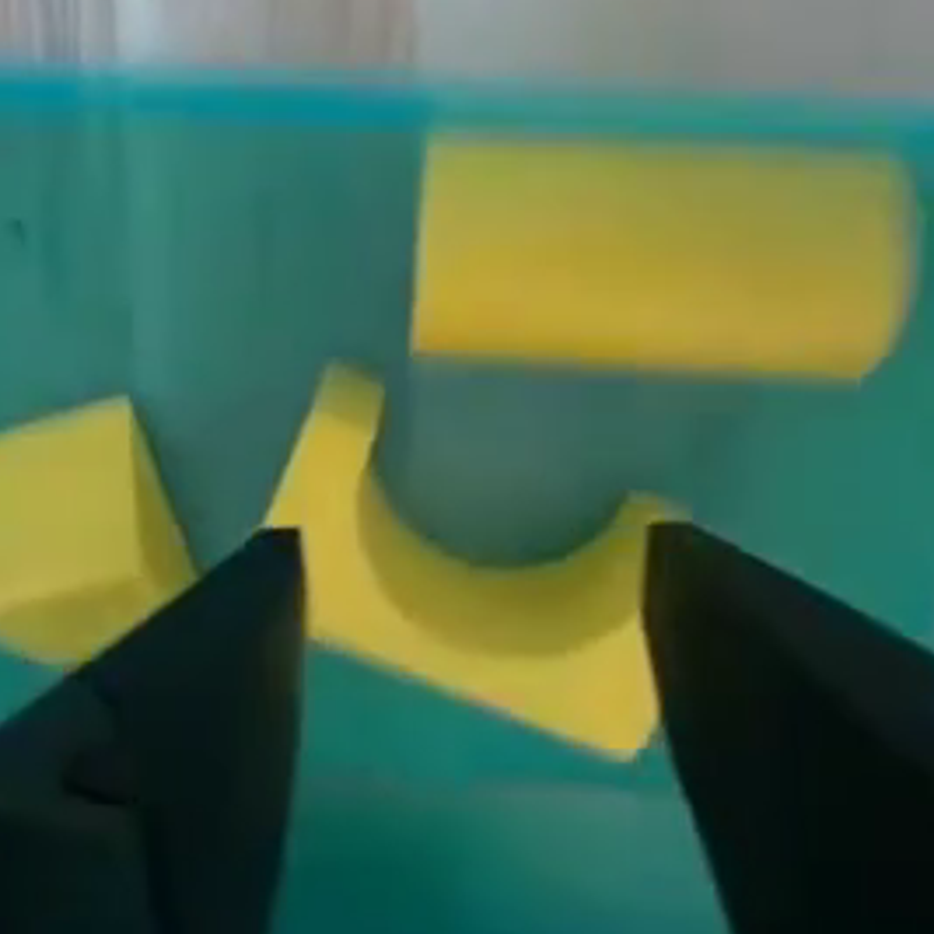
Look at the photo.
Input: Is the list [the cylinder near x=662, y=264, the small cube near x=68, y=519] already sorted by image x from largest to smallest, with x growing rightward?
Output: yes
Input: To crop away whatever lies beyond the cylinder near x=662, y=264, on the side opposite the small cube near x=68, y=519, which edge of the image would you trim, left or right?
Output: right
